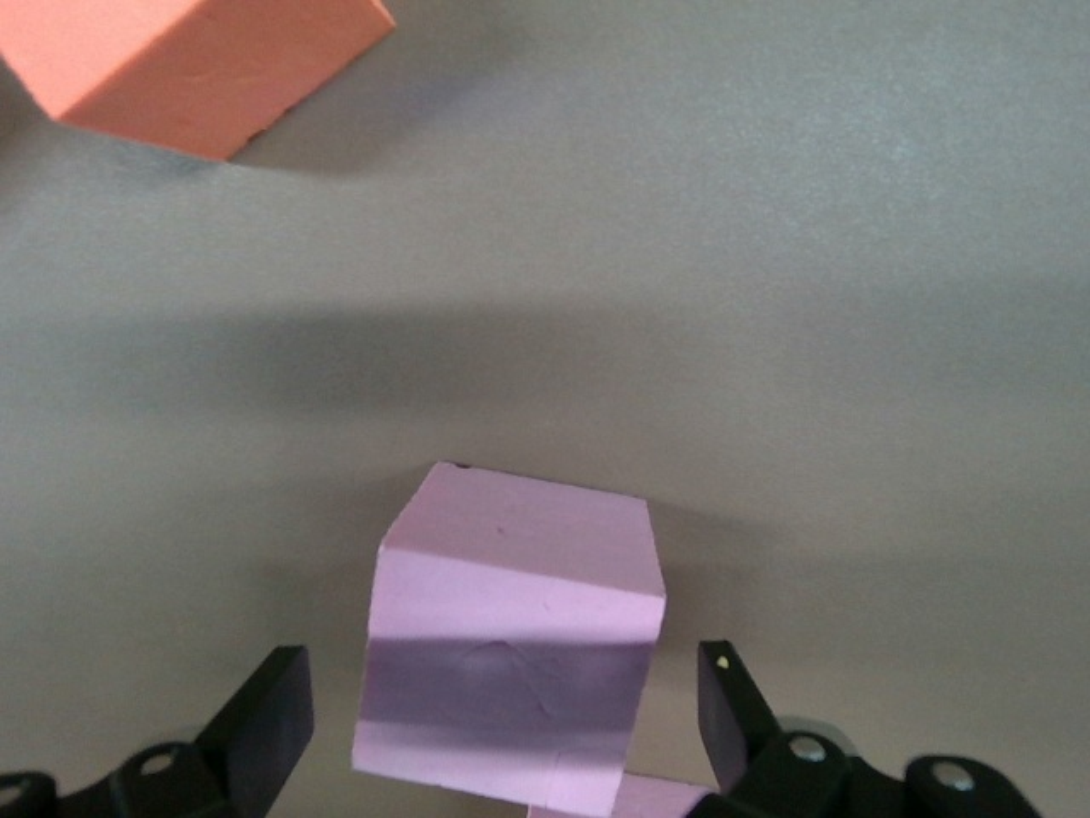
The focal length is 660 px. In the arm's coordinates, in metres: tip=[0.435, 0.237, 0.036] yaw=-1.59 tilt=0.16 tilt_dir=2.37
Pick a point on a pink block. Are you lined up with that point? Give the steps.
Pink block: pixel (520, 597)
Where the gripper would land: (505, 651)
Offset right in the picture ≈ 0.007 m
Offset up in the picture ≈ 0.025 m
Picture right, in the arm's axes = (cos(yaw), sin(yaw)) = (cos(-1.59), sin(-1.59)) = (-0.019, -1.000)
Picture up, in the arm's axes = (-sin(yaw), cos(yaw)) = (1.000, -0.019)
Move = offset right × picture right + offset up × picture up = 0.007 × (-0.019, -1.000) + 0.025 × (1.000, -0.019) = (0.025, -0.007) m
Target = tip + move = (0.435, 0.237) + (0.025, -0.007) = (0.460, 0.230) m
Length of the move = √(0.025² + (-0.007)²) = 0.026 m
Lined up (within 0.02 m)? 0.026 ≥ 0.02, so no
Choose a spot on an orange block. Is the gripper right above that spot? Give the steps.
Orange block: pixel (179, 75)
Where the gripper would land: (505, 651)
Offset right in the picture ≈ -0.067 m
Offset up in the picture ≈ 0.134 m
Picture right, in the arm's axes = (cos(yaw), sin(yaw)) = (cos(-1.59), sin(-1.59)) = (-0.019, -1.000)
Picture up, in the arm's axes = (-sin(yaw), cos(yaw)) = (1.000, -0.019)
Move = offset right × picture right + offset up × picture up = -0.067 × (-0.019, -1.000) + 0.134 × (1.000, -0.019) = (0.135, 0.064) m
Target = tip + move = (0.435, 0.237) + (0.135, 0.064) = (0.570, 0.301) m
Length of the move = √(0.135² + 0.064²) = 0.149 m
Lined up (within 0.02 m)? 0.149 ≥ 0.02, so no
